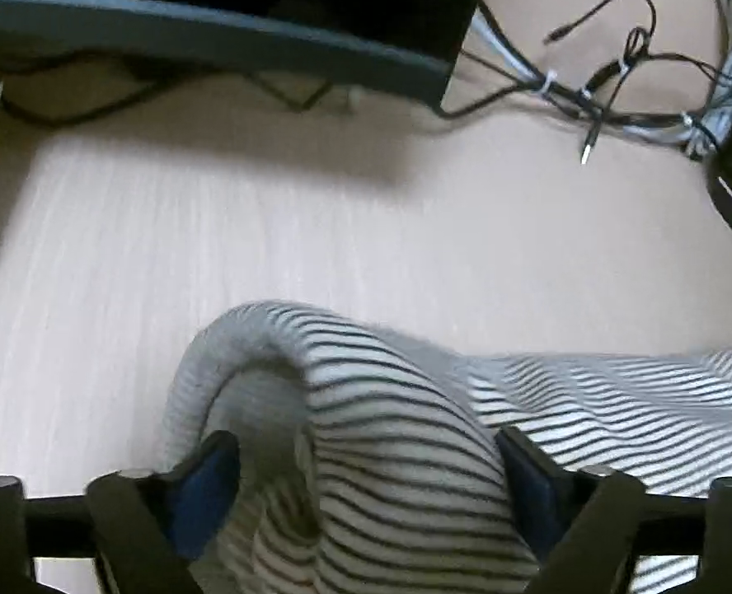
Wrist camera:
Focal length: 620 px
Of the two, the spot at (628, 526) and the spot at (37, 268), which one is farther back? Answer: The spot at (37, 268).
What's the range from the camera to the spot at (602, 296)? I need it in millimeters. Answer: 325 mm.
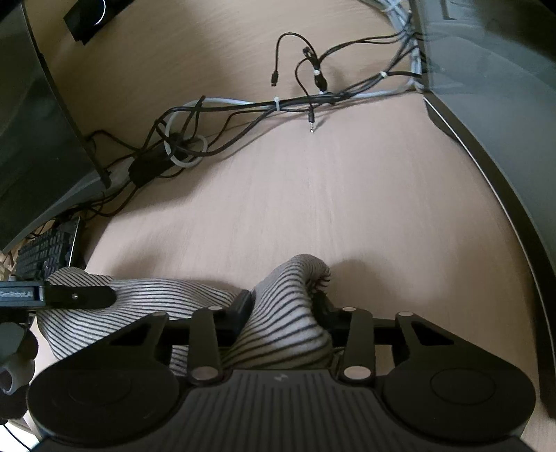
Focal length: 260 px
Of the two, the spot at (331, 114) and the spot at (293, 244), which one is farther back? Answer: The spot at (331, 114).
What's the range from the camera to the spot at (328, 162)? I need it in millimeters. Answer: 260 mm.
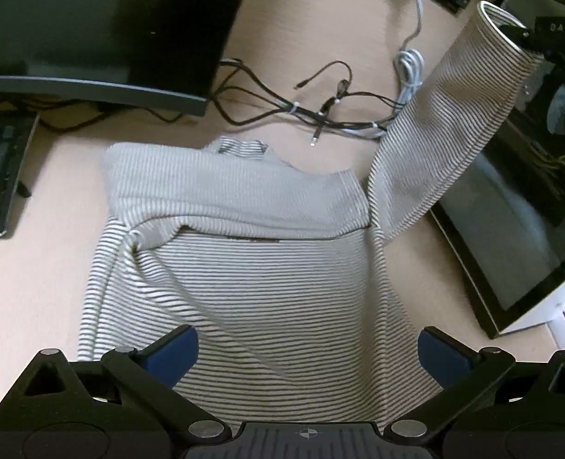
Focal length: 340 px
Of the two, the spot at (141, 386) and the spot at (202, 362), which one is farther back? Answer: The spot at (202, 362).
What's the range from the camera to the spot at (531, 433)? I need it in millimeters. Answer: 45 mm.
